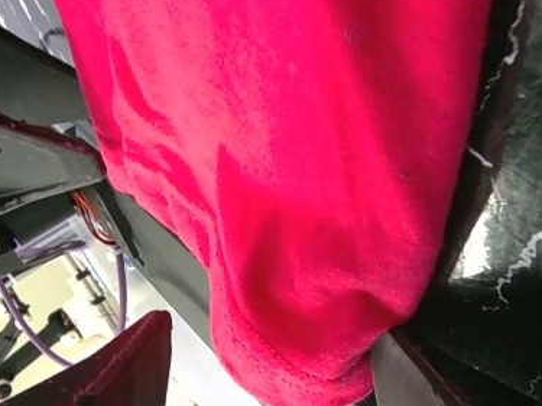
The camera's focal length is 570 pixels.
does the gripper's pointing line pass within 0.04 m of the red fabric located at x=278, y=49 No.
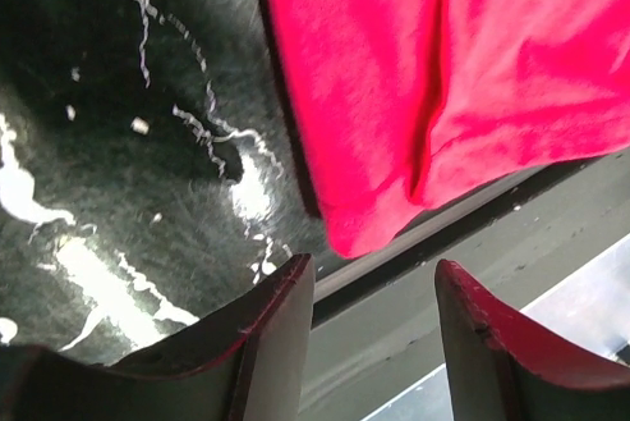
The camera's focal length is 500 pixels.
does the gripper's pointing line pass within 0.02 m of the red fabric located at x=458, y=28 No.
